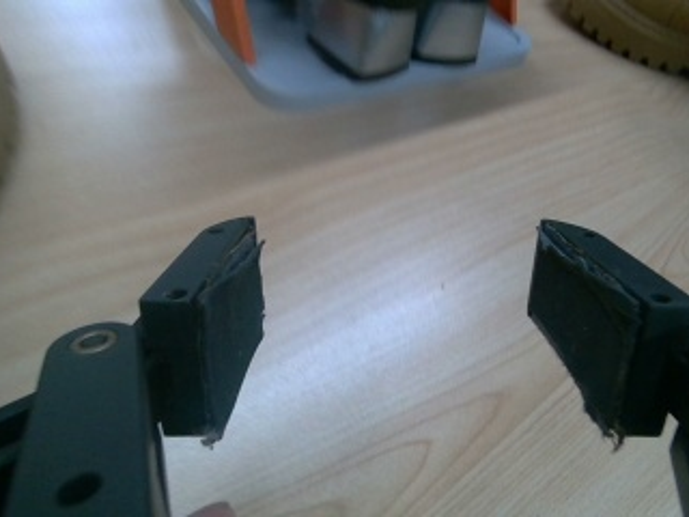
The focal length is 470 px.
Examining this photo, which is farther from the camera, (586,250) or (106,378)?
(586,250)

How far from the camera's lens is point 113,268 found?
18.9 cm

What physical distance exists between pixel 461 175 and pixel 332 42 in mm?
109

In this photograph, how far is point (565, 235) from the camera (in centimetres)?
9.6

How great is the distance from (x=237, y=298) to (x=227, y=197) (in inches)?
5.47

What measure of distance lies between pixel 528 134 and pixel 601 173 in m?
0.055

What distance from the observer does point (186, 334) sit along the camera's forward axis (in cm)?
7.5

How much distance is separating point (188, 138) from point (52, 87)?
0.071 metres

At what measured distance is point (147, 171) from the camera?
221 millimetres

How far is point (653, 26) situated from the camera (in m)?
0.393

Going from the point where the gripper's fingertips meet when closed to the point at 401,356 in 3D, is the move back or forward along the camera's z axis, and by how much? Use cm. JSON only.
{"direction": "forward", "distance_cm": 8.5}

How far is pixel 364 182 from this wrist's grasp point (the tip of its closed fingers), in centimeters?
14.5

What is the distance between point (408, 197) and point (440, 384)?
103 mm

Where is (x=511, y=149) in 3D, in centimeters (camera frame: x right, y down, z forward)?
(10.7, -7.0, 29.3)

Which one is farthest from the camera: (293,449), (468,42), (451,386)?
(468,42)

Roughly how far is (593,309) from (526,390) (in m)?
0.125

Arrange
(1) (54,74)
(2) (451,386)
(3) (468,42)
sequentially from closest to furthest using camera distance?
(2) (451,386)
(1) (54,74)
(3) (468,42)

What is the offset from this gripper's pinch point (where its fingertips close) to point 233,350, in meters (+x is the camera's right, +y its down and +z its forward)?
(-0.031, 0.022, -0.016)

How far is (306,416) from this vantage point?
171 millimetres

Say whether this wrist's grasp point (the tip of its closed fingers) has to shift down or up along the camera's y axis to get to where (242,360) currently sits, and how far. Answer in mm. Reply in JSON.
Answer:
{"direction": "down", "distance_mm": 25}

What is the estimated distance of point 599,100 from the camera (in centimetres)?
36.0

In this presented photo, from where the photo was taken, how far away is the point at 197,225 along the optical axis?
20.9 centimetres

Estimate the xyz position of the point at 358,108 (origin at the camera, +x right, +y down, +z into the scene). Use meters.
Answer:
(0.009, -0.091, 0.283)

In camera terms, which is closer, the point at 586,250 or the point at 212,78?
the point at 586,250

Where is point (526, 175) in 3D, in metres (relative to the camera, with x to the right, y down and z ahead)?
(0.112, -0.051, 0.282)

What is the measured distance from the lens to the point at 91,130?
22.8 centimetres

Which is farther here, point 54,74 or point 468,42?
point 468,42
